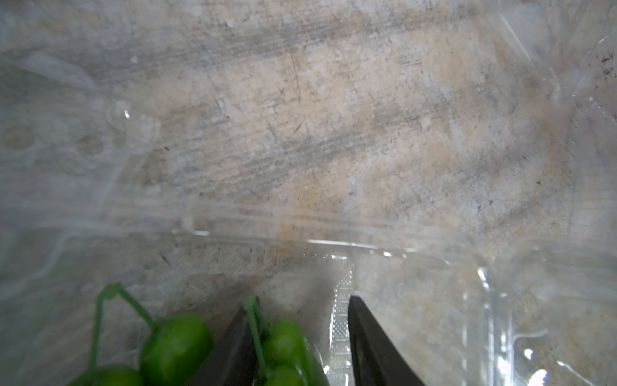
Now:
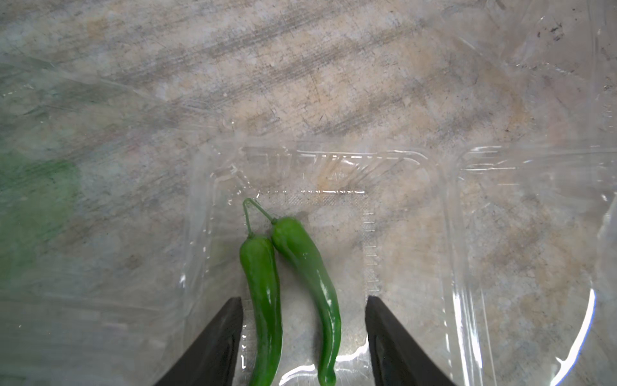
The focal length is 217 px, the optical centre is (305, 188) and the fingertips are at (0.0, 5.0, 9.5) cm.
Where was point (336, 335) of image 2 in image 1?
out of view
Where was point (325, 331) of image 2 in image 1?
out of view
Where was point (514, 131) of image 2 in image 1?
[546, 185]
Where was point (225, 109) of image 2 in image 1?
[130, 87]
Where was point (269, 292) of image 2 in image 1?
out of view
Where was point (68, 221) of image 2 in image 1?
out of view
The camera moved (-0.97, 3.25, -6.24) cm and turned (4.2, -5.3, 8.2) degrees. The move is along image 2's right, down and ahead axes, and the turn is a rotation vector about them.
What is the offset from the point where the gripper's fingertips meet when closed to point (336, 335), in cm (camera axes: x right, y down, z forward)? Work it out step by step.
Same point in image 1: out of view, so can't triangulate
Depth by eye ≈ 12.8 cm
Right of the camera ≈ 1.8 cm
Down from the camera ≈ 8.2 cm
Offset = (right, down, depth) - fingertips = (1.8, 8.2, 12.8) - (0.0, 5.0, 9.5) = (1.8, 3.2, 3.3) cm
Between the fingers? no
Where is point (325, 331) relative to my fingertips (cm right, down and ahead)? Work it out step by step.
Same point in image 1: out of view, so can't triangulate
Depth by eye ≈ 13.0 cm
Right of the camera ≈ 1.2 cm
Down from the camera ≈ 8.0 cm
Offset = (right, down, depth) - fingertips = (1.2, 8.0, 13.0) - (0.0, 5.0, 9.5) = (1.2, 3.0, 3.5) cm
Between the fingers? no
